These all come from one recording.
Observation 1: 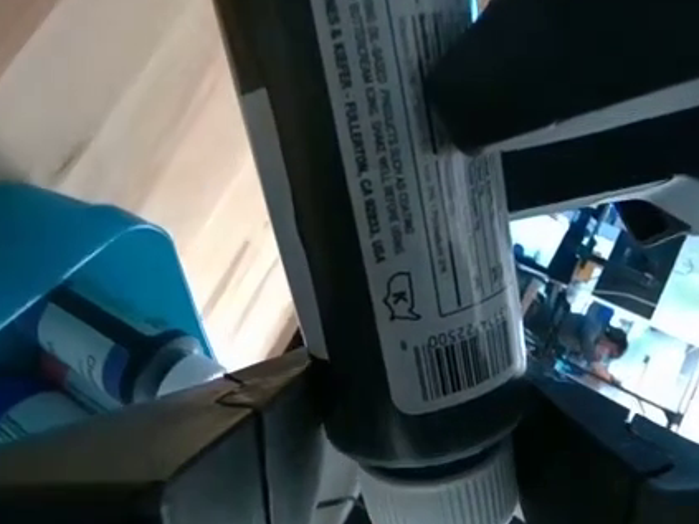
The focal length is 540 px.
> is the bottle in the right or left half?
Left.
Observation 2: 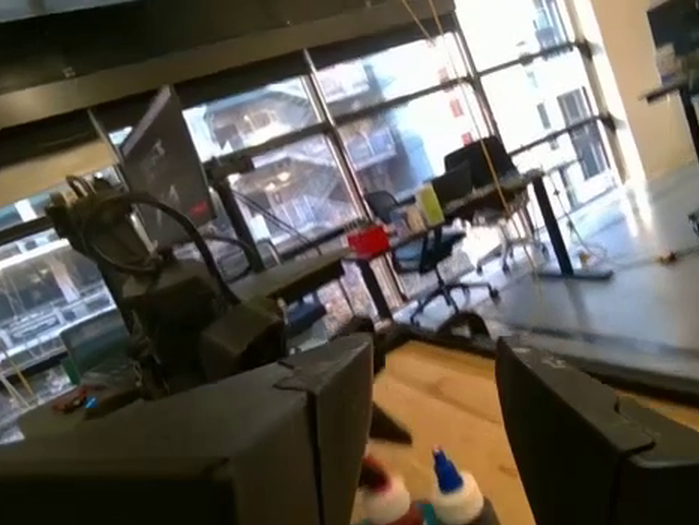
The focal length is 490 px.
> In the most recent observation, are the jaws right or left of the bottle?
Left.
